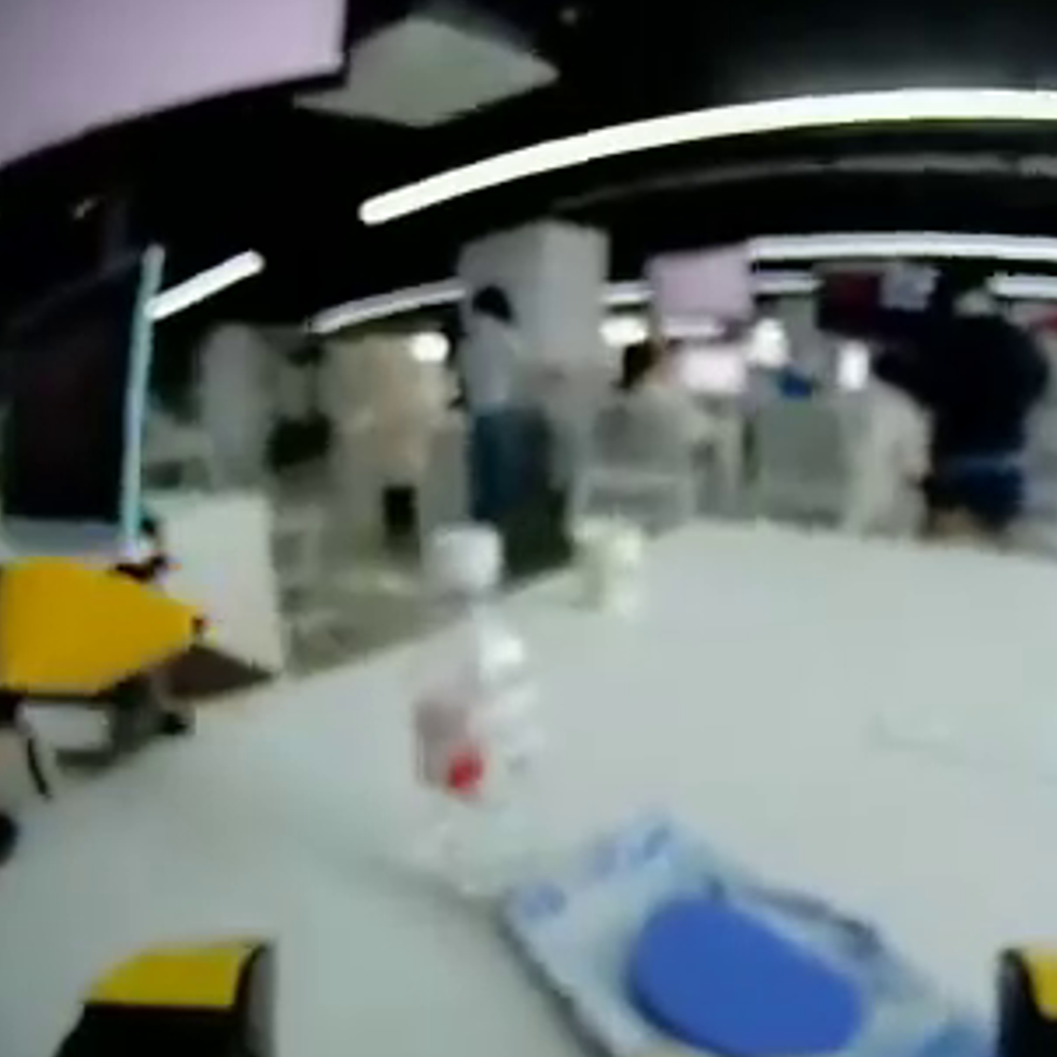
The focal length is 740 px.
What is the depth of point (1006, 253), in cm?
459.1
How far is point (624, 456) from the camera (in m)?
2.917
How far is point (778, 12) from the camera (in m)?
2.502
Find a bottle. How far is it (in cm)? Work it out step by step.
Location: (474, 715)
Endpoints: (414, 712), (537, 712)
Size in the image = 537 - 414 = 123 px
Physical size ≈ 5.5 cm
Distance = focal length × physical size / size in the image = 740 × 5.5 / 123 = 33.1 cm
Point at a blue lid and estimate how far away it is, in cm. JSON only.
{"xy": [722, 981], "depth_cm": 27.3}
